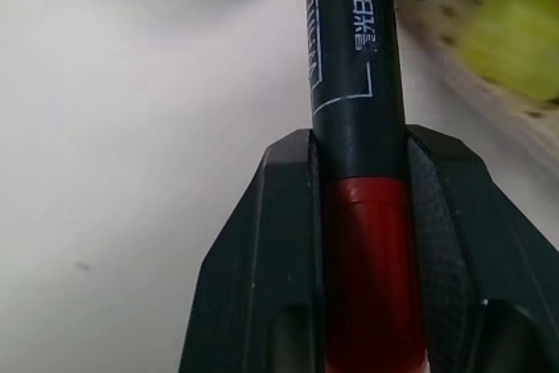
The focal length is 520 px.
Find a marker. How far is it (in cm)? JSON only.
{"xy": [374, 319], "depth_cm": 7.7}
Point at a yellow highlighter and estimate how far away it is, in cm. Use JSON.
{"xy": [521, 41], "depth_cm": 12.5}
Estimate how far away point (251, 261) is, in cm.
6.4
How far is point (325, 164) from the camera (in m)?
0.09
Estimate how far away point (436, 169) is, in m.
0.08
